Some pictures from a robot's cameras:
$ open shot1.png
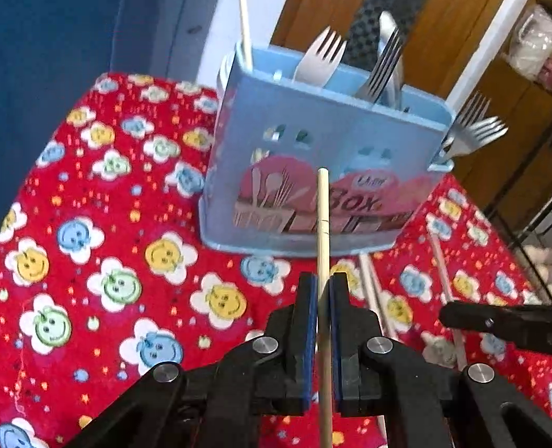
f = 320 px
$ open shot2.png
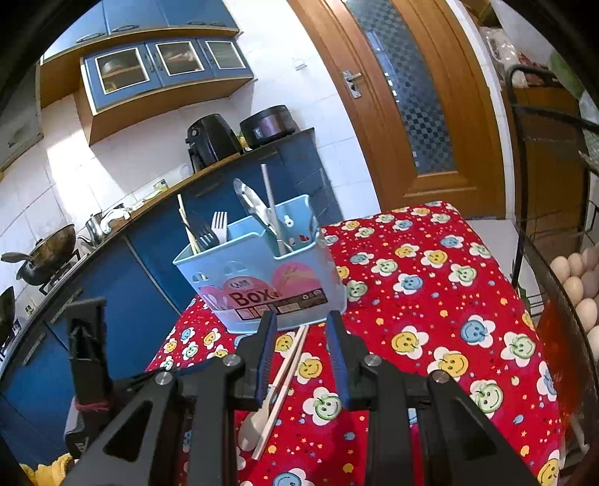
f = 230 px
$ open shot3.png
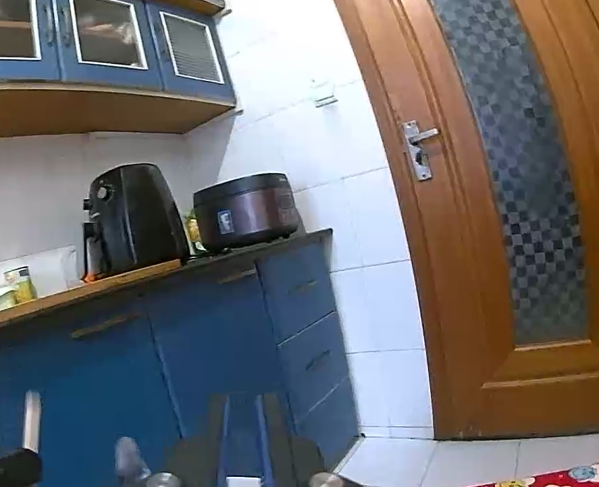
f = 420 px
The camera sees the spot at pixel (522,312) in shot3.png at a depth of 112.1 centimetres.
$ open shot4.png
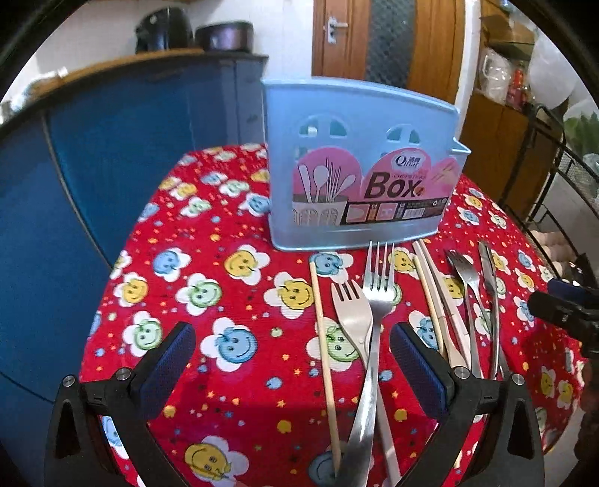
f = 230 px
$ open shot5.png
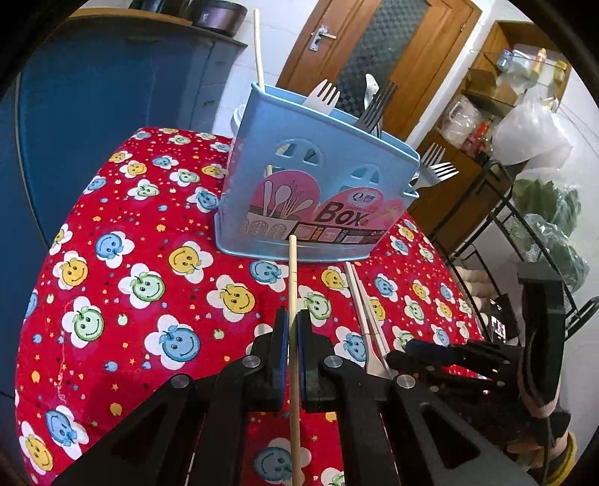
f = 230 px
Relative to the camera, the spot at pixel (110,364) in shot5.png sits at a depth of 10.3 centimetres.
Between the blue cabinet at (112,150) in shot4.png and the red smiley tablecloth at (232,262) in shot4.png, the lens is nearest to the red smiley tablecloth.
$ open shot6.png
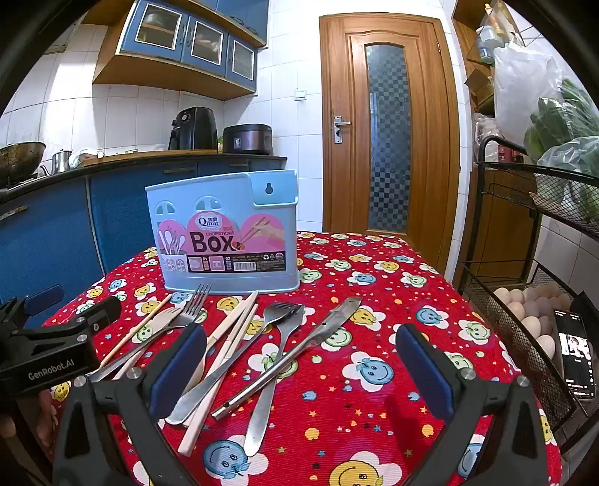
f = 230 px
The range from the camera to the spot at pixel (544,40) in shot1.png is 75.6 centimetres.
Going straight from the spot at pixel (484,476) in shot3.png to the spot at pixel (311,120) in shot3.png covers 128.4 centimetres.
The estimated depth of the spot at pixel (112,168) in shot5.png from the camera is 21.2 centimetres.
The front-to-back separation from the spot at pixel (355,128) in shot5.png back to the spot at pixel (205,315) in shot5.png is 2.5 centimetres.
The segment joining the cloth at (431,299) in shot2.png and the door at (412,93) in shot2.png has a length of 124.3 centimetres.
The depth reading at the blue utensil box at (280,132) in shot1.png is 18.1 centimetres.
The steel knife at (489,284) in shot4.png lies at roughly 17.7 centimetres from the camera.
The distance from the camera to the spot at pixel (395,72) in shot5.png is 93.7 centimetres.
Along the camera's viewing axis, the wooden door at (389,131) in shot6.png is 115.7 centimetres out.
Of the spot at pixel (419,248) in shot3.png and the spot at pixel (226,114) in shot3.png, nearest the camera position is the spot at pixel (419,248) in shot3.png.
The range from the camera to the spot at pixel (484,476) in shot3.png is 102.7 centimetres.
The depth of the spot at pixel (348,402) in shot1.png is 6.8 centimetres.
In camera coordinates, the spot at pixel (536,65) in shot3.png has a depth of 100.0 centimetres.
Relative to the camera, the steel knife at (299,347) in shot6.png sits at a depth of 17.9 centimetres.
